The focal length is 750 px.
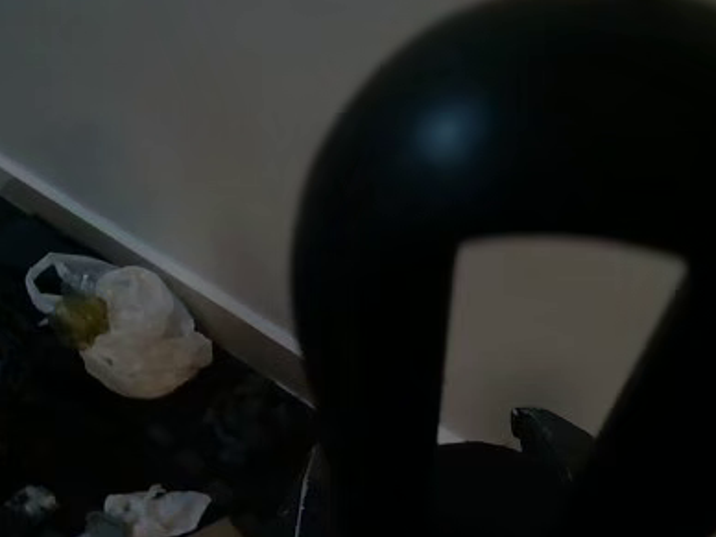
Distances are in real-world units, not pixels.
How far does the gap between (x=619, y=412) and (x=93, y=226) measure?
912mm

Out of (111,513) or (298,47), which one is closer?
(298,47)

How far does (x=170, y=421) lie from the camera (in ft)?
2.60

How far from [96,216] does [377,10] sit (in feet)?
1.91

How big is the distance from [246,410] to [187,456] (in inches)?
2.99

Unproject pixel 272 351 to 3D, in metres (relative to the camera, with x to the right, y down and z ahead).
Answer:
(-0.092, 0.089, 0.792)

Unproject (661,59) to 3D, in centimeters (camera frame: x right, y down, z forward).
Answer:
(2.7, -1.9, 6.7)

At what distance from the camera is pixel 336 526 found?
0.244ft

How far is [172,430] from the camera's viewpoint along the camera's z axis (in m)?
0.78

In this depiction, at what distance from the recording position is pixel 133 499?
2.447ft

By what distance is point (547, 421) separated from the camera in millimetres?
97

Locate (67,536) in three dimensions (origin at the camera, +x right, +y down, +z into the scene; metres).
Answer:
(-0.289, 0.266, 0.730)

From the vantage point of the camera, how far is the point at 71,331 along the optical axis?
0.78m

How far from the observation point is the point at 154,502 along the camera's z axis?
74.1 cm

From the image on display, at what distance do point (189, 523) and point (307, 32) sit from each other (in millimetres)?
492

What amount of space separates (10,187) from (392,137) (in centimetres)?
108.9

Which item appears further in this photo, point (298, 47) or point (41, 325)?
point (41, 325)

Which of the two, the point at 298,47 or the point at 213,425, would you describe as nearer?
the point at 298,47

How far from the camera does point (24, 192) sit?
99.3 cm

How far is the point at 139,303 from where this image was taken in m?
0.78

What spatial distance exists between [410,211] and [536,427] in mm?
66
